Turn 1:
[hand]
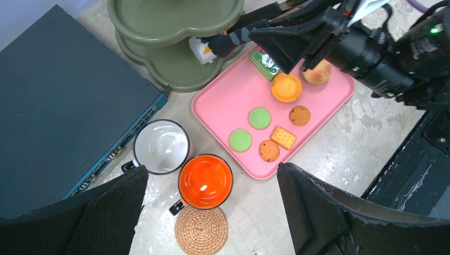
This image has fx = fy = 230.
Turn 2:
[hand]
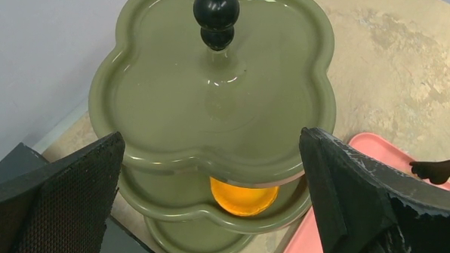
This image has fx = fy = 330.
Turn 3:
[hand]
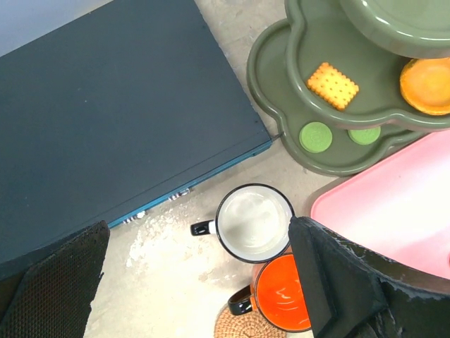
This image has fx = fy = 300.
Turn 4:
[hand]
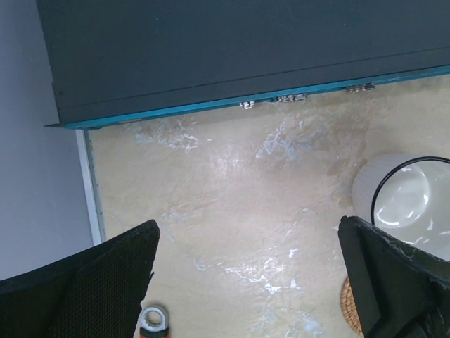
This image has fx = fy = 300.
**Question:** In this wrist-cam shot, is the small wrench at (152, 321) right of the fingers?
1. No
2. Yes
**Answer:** 1.

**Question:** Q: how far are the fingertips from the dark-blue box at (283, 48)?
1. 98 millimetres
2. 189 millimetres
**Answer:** 2.

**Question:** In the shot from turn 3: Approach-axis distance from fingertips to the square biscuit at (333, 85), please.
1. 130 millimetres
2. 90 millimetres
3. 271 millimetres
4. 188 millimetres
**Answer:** 4.

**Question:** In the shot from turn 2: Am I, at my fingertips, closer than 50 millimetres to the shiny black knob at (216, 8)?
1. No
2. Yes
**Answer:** 1.

